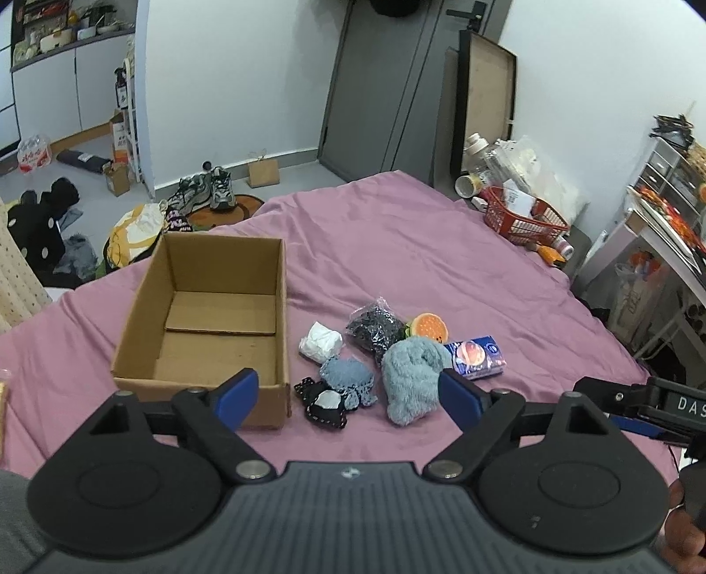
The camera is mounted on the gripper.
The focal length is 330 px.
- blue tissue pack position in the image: (479, 358)
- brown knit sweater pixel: not in frame
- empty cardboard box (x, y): (208, 327)
